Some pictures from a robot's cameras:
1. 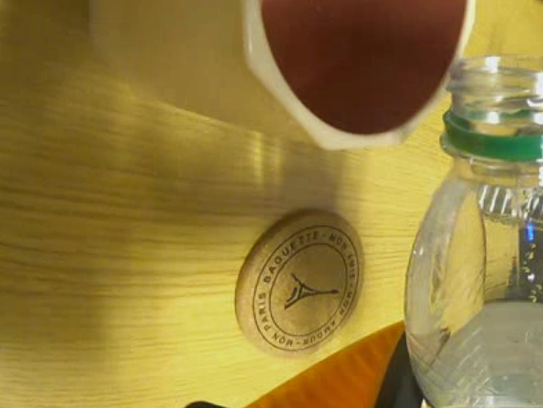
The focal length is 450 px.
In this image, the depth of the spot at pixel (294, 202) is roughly 252 millimetres.
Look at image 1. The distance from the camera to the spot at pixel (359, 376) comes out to 116 millimetres.
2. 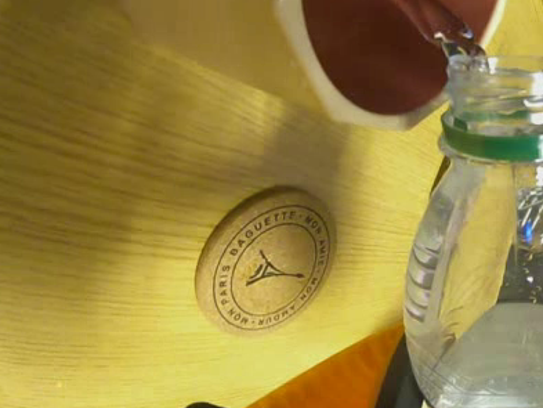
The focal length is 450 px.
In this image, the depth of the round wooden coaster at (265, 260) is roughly 261 millimetres.
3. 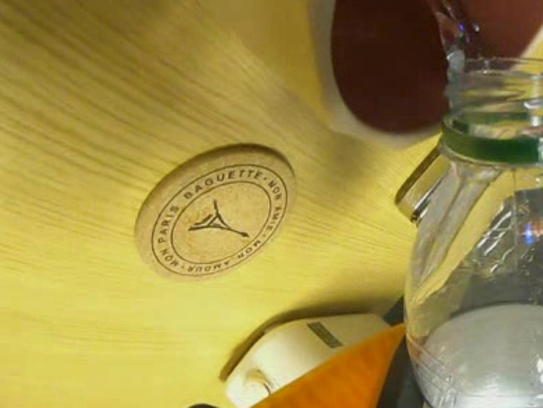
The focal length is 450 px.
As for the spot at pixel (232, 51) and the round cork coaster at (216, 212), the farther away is the round cork coaster at (216, 212).
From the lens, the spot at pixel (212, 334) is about 337 millimetres away.
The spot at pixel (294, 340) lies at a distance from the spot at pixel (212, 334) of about 64 millimetres.
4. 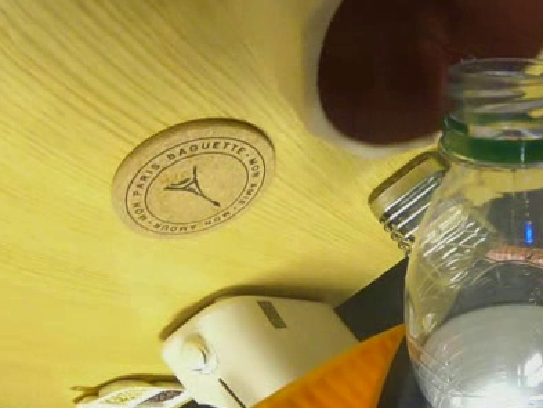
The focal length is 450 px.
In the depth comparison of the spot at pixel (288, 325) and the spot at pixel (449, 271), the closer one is the spot at pixel (449, 271).
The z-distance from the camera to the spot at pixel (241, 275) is 391 millimetres.
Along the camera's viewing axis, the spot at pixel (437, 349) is 99 millimetres out.
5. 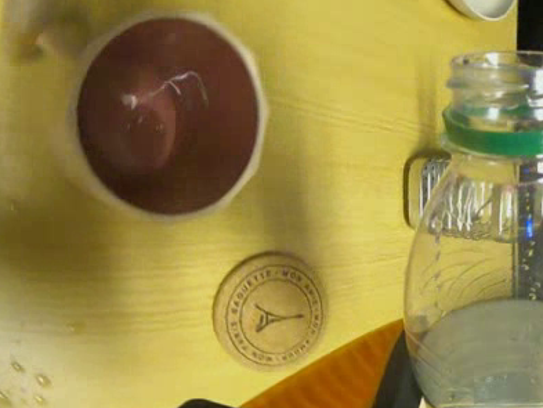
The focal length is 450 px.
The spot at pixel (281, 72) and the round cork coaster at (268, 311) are 194 millimetres apart.
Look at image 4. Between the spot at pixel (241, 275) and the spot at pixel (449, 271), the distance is 310 millimetres.
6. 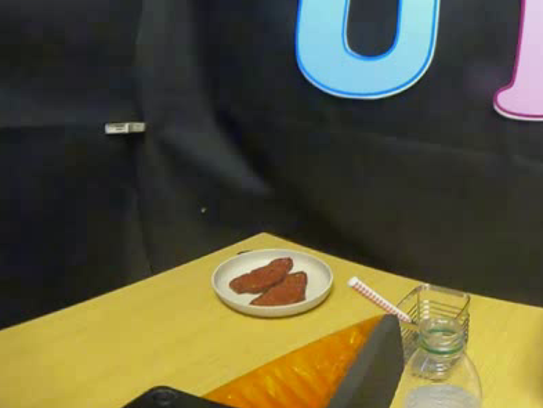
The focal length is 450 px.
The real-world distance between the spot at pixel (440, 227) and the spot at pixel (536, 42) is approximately 394 millimetres.
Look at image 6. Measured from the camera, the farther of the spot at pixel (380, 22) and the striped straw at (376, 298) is the spot at pixel (380, 22).
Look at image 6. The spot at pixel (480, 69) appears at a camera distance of 612 millimetres.
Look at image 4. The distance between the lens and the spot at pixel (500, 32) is 103 millimetres.
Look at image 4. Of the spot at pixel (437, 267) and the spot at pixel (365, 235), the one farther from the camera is the spot at pixel (365, 235).
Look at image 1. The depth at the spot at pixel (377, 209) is 300 millimetres.
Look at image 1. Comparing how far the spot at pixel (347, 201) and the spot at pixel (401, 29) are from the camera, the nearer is the spot at pixel (401, 29).
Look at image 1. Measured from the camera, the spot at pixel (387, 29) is 111 millimetres away.
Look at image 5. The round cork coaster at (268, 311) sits 324 millimetres from the camera.
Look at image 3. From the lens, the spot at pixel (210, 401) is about 425 millimetres away.
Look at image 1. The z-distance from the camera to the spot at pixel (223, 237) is 225 millimetres.
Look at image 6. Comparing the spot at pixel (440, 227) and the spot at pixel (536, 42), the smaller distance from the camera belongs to the spot at pixel (536, 42).
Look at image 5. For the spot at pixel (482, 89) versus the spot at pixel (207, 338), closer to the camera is the spot at pixel (482, 89).
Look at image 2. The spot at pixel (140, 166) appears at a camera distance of 191 millimetres.
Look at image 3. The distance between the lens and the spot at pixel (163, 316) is 291 millimetres.
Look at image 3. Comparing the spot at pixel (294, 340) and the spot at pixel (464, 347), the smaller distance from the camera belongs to the spot at pixel (464, 347).
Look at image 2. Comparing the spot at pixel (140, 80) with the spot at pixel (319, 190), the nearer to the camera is the spot at pixel (140, 80).
